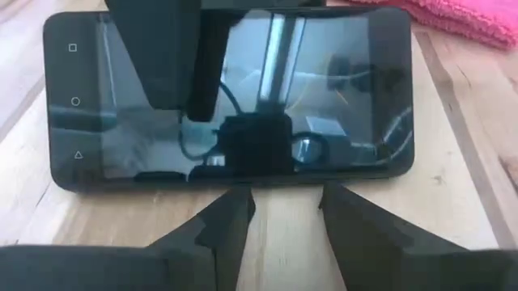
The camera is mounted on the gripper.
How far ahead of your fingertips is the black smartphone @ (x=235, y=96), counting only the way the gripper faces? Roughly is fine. 1 cm
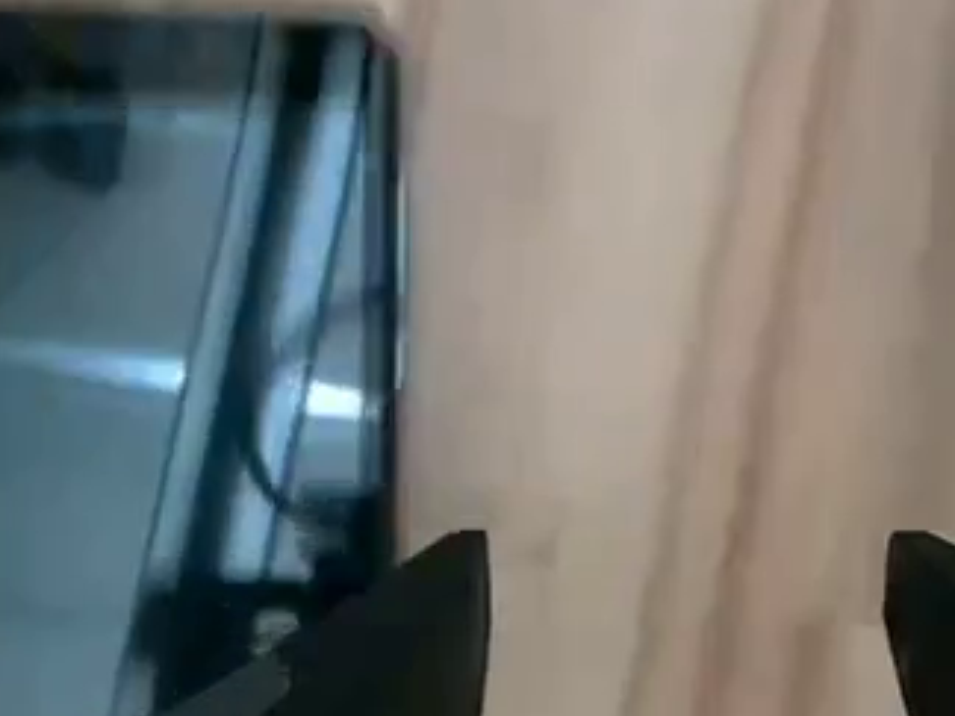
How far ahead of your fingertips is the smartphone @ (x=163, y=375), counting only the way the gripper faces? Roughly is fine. 7 cm
